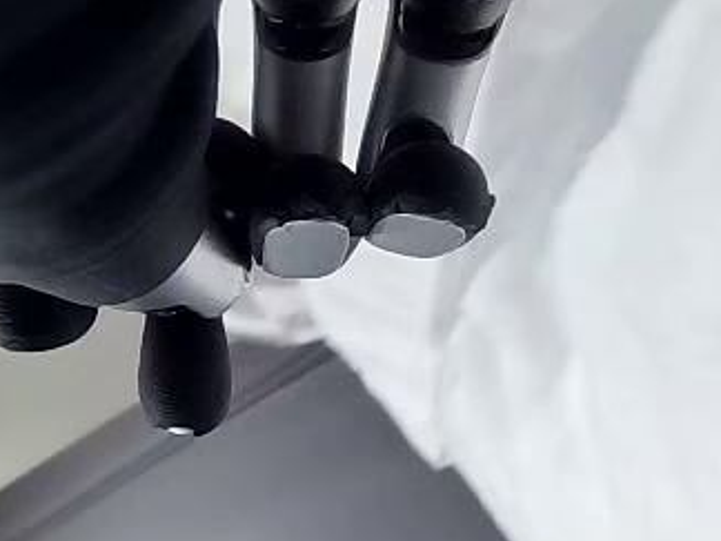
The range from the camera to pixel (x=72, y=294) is 3 inches.
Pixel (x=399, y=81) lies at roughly 5 inches from the camera.
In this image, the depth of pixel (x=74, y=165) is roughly 2 inches.
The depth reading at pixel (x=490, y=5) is 4 inches.
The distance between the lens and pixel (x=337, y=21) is 4 inches.
